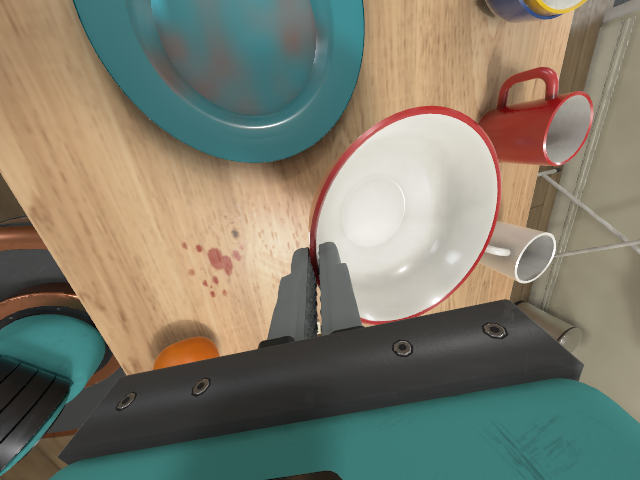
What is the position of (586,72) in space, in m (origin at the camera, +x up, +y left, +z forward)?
(0.972, -1.547, 1.369)

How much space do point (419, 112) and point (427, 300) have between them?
0.456 ft

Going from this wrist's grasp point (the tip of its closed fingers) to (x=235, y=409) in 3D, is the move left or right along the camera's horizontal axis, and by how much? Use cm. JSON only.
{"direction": "left", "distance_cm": 1.7}

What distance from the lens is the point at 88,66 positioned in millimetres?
200

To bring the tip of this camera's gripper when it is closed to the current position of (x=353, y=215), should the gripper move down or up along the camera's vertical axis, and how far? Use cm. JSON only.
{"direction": "up", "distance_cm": 3.2}

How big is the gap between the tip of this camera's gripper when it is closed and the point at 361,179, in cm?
7.7

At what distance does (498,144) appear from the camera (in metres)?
0.317

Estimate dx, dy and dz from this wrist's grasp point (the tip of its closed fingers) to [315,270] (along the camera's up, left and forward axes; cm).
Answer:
(-0.6, 0.1, -1.3)

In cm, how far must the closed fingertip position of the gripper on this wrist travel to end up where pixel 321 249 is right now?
1.4

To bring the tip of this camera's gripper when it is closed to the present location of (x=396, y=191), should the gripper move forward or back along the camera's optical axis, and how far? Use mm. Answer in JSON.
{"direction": "forward", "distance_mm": 51}

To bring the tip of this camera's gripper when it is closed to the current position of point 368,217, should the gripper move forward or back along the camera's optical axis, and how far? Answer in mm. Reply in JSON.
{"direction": "forward", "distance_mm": 51}

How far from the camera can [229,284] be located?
0.305 meters

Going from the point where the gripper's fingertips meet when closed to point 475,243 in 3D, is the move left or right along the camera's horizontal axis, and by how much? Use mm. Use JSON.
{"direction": "right", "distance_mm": 126}

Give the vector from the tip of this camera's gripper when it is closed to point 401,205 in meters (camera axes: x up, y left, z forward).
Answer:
(0.043, -0.074, 0.058)

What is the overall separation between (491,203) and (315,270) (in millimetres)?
142

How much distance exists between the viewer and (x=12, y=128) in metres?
0.198

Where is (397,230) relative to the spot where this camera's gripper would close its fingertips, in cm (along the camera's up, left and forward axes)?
(2.1, -7.3, 6.5)

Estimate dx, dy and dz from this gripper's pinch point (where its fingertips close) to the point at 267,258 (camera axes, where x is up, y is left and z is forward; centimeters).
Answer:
(-1.2, 6.7, 15.7)

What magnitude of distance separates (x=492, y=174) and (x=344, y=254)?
120 mm

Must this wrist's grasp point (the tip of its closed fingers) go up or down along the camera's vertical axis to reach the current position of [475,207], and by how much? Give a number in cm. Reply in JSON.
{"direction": "up", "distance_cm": 3.7}
